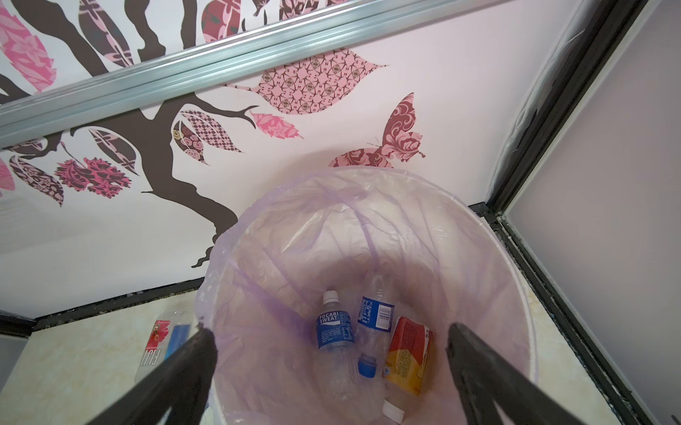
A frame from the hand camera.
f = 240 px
Q: Ignoring horizontal offset, is the bottle at (377, 309) down or up from the lilac bag at (351, 220) in the frame?
A: down
Q: Quick check: is the gripper on the right side of the lilac bag at (351, 220)?
A: no
Q: Would the fingers be to the left of the bottle at (377, 309) in this picture?
A: yes
